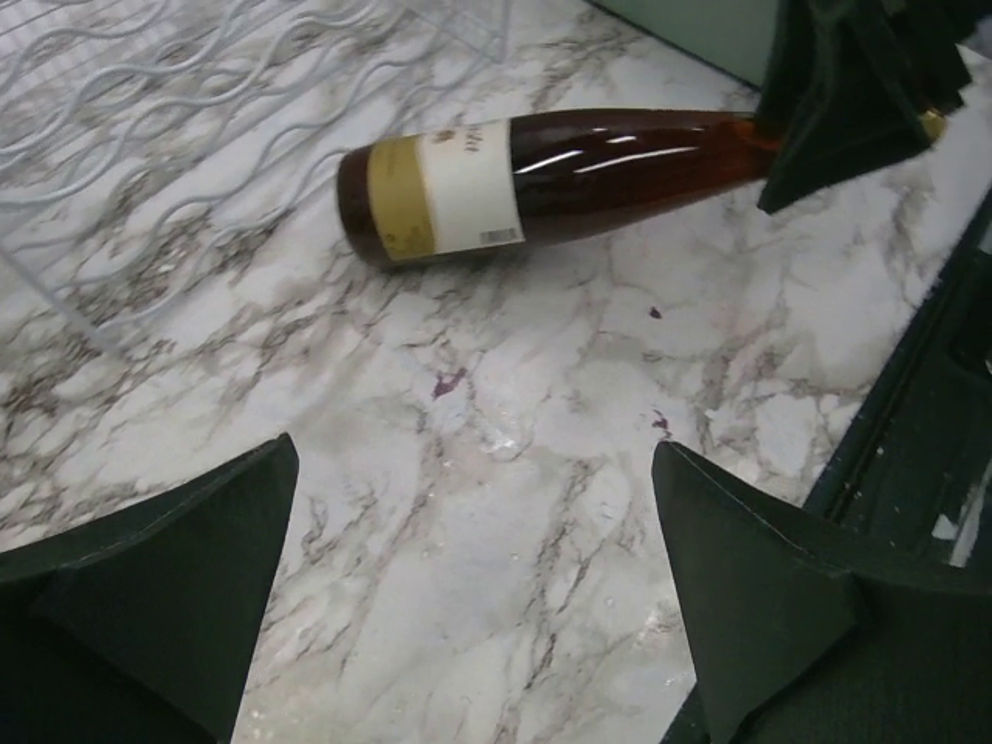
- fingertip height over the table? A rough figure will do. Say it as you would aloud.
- twenty centimetres
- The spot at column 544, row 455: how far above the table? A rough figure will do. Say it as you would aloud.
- zero centimetres
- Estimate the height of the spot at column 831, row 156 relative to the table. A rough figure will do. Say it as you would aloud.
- thirteen centimetres
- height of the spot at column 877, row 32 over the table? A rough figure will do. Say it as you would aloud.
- twenty centimetres
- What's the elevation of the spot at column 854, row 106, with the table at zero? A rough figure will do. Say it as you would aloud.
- sixteen centimetres
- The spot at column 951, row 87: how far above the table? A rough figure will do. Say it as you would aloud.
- seventeen centimetres
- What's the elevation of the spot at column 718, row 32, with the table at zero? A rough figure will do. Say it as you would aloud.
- three centimetres
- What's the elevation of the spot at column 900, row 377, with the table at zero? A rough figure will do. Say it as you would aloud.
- zero centimetres
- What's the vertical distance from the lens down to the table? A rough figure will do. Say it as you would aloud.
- thirty-four centimetres
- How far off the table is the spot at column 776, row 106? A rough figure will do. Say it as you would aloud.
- twelve centimetres
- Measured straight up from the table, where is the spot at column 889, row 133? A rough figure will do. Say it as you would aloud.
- fourteen centimetres
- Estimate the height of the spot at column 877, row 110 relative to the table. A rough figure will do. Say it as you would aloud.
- fifteen centimetres
